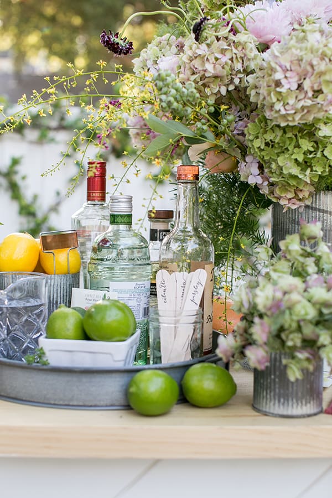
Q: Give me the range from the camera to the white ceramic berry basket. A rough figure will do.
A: About 1.13 m.
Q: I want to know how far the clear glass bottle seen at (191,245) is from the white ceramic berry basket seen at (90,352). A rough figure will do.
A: They're about 0.25 m apart.
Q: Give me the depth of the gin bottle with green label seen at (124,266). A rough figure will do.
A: 1.33 m or so.
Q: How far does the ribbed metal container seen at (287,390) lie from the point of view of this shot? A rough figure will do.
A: Estimated at 1.08 m.
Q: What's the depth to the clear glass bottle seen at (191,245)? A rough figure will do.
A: 1.30 m, roughly.
